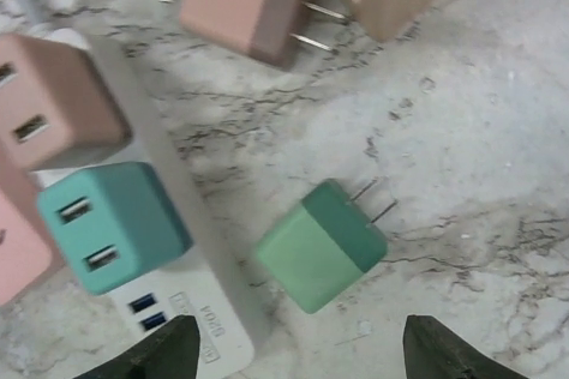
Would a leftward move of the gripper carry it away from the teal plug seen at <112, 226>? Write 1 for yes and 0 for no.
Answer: 0
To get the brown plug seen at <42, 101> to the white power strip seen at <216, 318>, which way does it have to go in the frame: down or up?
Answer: Down
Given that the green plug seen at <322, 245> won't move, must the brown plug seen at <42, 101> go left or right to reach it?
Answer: Right
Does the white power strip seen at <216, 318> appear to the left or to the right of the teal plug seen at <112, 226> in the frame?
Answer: Right
